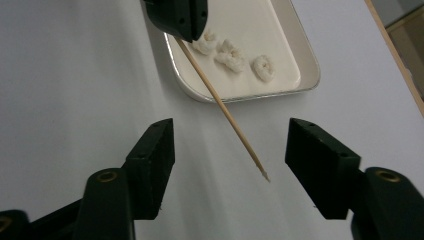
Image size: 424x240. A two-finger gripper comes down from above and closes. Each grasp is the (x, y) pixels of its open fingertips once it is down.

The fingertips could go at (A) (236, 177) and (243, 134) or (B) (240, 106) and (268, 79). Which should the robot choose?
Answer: A

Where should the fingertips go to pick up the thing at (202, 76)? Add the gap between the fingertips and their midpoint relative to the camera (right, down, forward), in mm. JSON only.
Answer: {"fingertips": [[183, 146], [229, 100]], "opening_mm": 52, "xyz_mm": [-2, 1, 150]}

